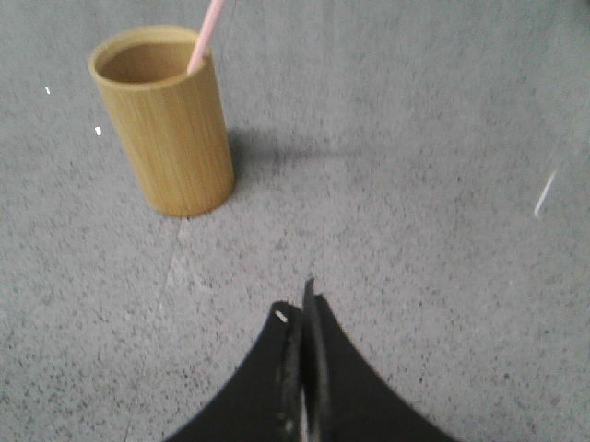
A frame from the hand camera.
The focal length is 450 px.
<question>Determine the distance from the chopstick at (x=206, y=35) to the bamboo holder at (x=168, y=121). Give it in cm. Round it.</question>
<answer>Approximately 6 cm.</answer>
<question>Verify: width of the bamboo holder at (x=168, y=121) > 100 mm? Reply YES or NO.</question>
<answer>NO.</answer>
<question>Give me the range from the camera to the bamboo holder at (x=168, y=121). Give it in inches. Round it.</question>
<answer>Approximately 12 in.</answer>
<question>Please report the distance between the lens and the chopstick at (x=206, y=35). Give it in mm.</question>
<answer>Approximately 288 mm.</answer>
